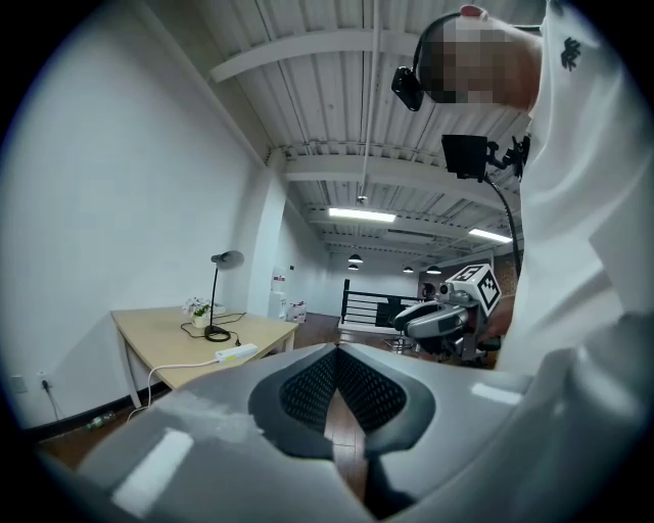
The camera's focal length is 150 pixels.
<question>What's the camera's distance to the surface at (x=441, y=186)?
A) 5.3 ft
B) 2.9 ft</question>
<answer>A)</answer>
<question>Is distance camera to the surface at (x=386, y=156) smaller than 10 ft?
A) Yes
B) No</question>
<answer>A)</answer>
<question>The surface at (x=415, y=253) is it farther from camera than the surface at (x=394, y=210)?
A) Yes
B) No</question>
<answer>A)</answer>
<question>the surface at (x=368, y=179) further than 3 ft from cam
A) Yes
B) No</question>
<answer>A)</answer>
